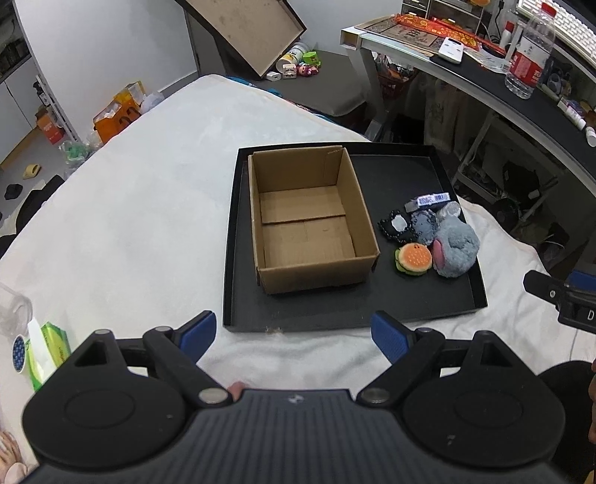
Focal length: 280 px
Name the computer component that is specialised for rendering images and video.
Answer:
The graphics processing unit (GPU)
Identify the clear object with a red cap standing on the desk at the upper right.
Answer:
It is a plastic drink bottle.
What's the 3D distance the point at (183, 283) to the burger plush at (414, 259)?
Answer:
about 35.5 centimeters
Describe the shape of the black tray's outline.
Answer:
The tray is roughly rectangular.
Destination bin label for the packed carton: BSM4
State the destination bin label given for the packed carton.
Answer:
BSM4
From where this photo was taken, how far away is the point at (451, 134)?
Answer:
about 67.4 centimeters
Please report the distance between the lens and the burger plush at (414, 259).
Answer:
about 38.8 centimeters
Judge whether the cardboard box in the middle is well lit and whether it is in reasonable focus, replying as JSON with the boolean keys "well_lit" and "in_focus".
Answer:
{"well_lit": true, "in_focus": true}
